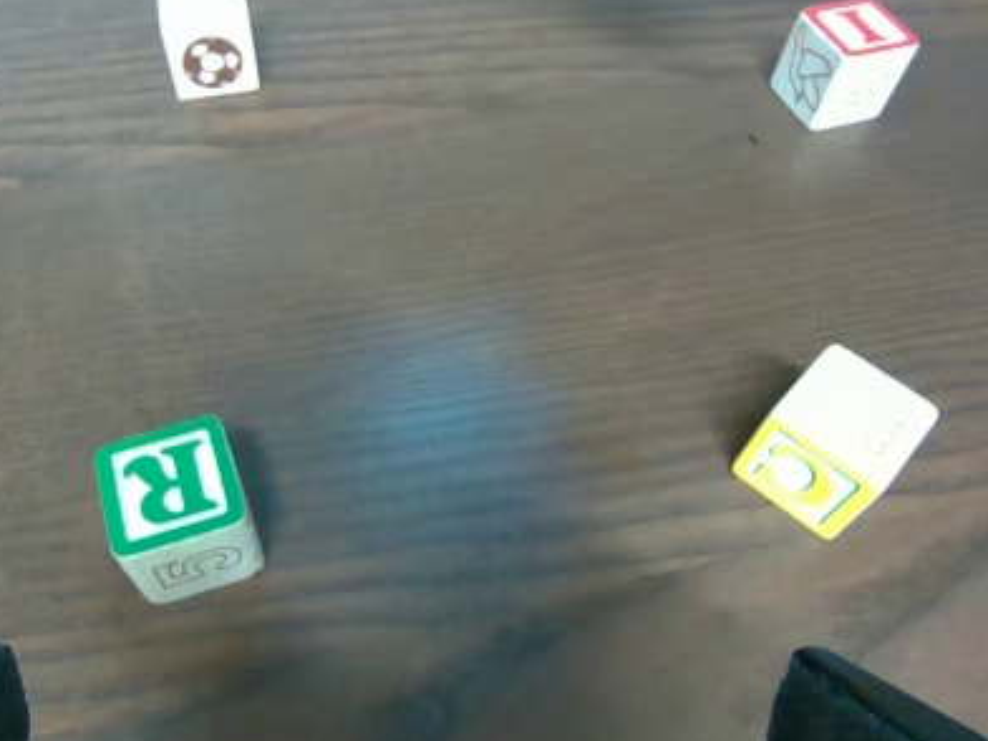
Which of the two, the cube at pixel x=853, y=46 or the yellow-sided block at pixel x=815, y=487, is longer in real life? Format: JSON
Answer:
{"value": "cube"}
Starting from the cube at pixel x=853, y=46, which way in the image do you go to reach the yellow-sided block at pixel x=815, y=487: up or down? Format: JSON
Answer:
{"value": "down"}
Is it left or right that the yellow-sided block at pixel x=815, y=487 needs to move in order to be horizontally centred in the image? Format: JSON
Answer:
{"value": "left"}
